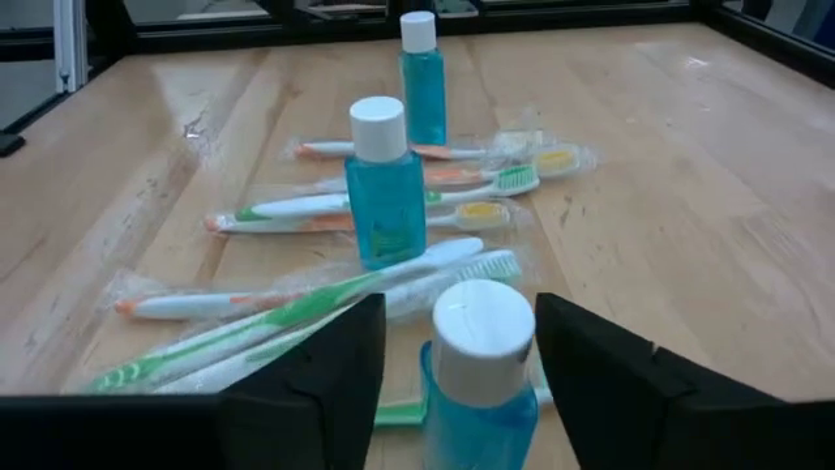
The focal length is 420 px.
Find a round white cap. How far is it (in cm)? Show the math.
Position in the image: (419, 20)
Opposite edges: (401, 33), (434, 30)
Apparent size = √((434 − 401)² + (33 − 30)²) = 33 px
True size ≈ 2.2 cm
Distance = focal length × true size ÷ apparent size = 420 × 2.2 ÷ 33 = 28.0 cm
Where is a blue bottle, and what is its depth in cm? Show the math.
Position in the image: (384, 169)
Opposite edges: (372, 96), (397, 262)
Apparent size = √((397 − 372)² + (262 − 96)²) = 168 px
True size ≈ 7.8 cm
Distance = focal length × true size ÷ apparent size = 420 × 7.8 ÷ 168 = 19.5 cm
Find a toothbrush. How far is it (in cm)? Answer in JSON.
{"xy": [196, 353], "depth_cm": 18.4}
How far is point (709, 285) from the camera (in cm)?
20.9
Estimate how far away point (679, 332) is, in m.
0.189
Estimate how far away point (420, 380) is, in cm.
17.5
